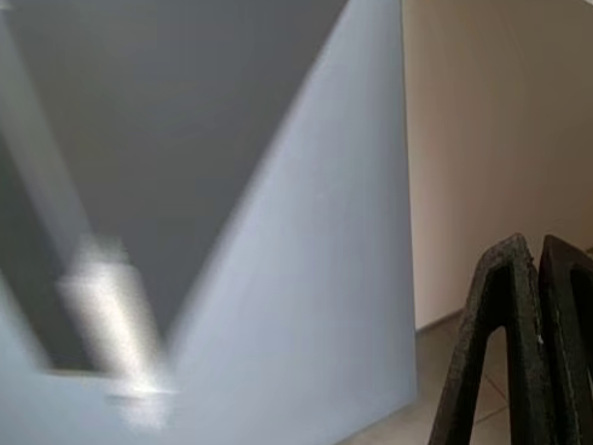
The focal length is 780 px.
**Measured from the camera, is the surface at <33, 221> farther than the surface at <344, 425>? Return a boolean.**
false

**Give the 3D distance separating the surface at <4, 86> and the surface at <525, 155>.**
Looks like 29 inches.

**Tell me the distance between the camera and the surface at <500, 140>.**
About 45 inches from the camera.

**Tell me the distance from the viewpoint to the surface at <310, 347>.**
I'd estimate 42 inches.

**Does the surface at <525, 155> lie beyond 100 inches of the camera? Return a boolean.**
false

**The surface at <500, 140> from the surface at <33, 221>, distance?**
Estimated: 25 inches.

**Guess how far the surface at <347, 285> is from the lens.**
Estimated at 41 inches.

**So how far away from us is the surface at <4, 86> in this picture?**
It's roughly 29 inches from the lens.

